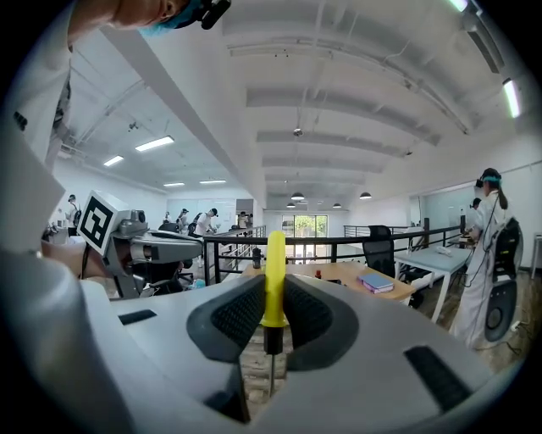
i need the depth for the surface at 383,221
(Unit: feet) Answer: Roughly 15.5 ft
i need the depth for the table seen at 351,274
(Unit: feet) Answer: Roughly 3.1 ft
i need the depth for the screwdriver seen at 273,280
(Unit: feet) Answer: Roughly 0.4 ft
